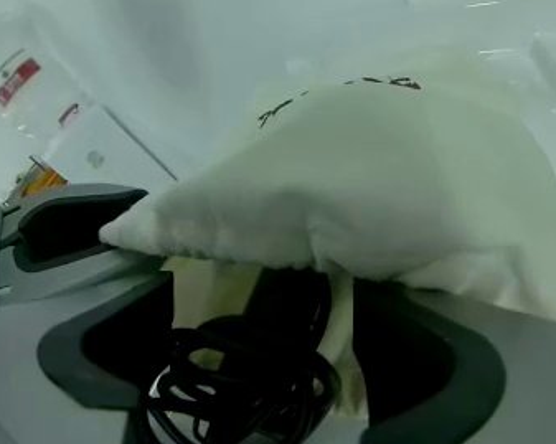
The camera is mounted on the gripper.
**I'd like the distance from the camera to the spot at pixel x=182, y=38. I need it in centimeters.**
roughly 33.5 cm

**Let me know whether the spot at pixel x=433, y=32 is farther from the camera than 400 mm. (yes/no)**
no

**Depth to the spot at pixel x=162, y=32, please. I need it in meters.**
roughly 0.333 m

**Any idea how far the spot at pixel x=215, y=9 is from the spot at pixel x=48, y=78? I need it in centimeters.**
roughly 78.1 cm

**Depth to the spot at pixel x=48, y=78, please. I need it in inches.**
roughly 21.9 in

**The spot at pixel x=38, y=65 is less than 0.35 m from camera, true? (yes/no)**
no

